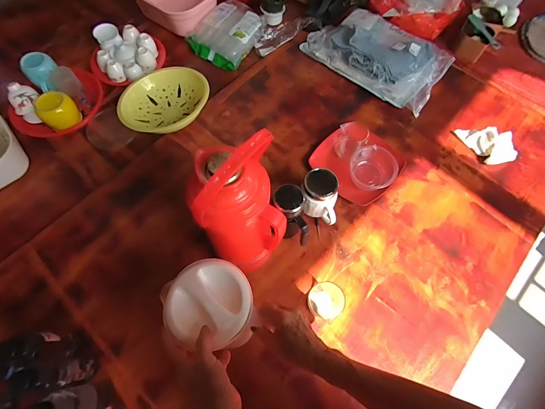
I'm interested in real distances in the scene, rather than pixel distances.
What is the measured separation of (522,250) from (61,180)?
3.810ft

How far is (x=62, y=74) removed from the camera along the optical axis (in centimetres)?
83.5

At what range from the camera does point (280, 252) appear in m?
0.682

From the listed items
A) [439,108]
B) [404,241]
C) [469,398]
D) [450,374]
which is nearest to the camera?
[450,374]

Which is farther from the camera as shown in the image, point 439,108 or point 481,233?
point 439,108

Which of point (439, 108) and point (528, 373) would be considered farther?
point (528, 373)

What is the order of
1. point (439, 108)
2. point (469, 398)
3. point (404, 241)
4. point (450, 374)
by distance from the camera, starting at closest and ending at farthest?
point (450, 374), point (404, 241), point (439, 108), point (469, 398)

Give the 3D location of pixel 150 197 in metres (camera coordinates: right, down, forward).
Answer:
(-0.306, -0.018, 0.745)

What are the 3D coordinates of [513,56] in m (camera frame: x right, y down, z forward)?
(0.794, -0.486, 0.984)

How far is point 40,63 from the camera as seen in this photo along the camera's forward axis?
82.7cm

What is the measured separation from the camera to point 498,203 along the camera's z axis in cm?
74.1

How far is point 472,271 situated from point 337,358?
0.488m

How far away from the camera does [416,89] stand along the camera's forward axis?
861mm

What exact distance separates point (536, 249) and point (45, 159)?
1799 mm

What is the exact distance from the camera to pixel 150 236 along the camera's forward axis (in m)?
0.704

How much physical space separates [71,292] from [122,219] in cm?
19.1

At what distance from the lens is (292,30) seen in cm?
98.3

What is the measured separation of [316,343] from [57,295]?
59.5 centimetres

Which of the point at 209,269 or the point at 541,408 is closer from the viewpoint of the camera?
the point at 209,269

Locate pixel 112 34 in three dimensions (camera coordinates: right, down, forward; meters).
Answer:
(-0.494, -0.522, 0.924)

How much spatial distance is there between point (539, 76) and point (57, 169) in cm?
147.4

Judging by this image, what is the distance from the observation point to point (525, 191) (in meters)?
0.754

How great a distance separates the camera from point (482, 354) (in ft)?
3.570
